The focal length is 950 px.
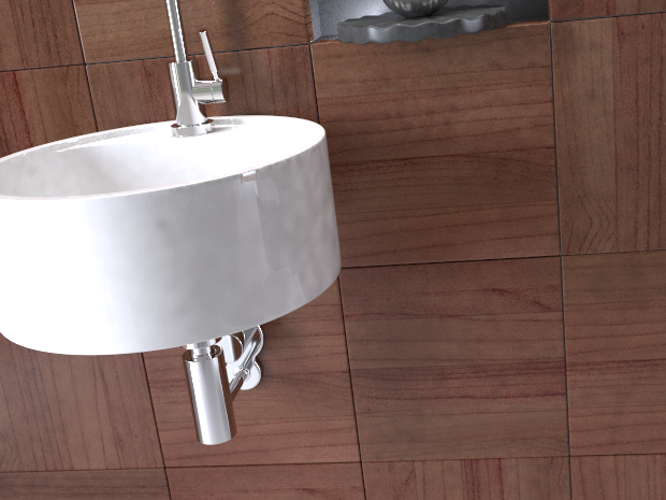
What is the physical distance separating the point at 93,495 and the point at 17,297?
2.14ft

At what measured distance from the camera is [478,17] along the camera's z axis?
1.15 metres

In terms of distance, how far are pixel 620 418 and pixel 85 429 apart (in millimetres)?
825

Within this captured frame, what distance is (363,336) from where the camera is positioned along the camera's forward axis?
139 centimetres

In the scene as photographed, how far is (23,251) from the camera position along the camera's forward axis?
0.99 m

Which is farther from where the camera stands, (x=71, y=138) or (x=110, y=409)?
(x=110, y=409)

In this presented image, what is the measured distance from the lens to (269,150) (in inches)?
48.9

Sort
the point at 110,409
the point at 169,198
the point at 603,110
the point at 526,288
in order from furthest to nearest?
the point at 110,409, the point at 526,288, the point at 603,110, the point at 169,198

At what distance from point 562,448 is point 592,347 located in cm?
17

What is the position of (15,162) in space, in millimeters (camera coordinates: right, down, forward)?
(-392, -108, 1205)

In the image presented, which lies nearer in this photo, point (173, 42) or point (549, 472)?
point (173, 42)

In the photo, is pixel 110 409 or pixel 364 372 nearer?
pixel 364 372

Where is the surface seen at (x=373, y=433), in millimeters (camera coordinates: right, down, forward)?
(62, 279, 1445)

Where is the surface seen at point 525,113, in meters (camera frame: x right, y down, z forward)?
(0.26, -0.18, 1.25)

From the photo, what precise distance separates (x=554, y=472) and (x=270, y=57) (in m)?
0.74

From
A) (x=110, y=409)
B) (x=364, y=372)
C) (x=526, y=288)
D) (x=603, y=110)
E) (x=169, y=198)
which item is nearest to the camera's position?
(x=169, y=198)

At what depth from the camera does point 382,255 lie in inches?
53.1

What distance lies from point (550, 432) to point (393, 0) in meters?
0.66

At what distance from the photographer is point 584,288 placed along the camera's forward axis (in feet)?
4.31

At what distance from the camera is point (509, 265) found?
1.32m

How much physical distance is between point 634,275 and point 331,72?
50 cm

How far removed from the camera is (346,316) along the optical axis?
1.39 m

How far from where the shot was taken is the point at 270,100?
1304 mm
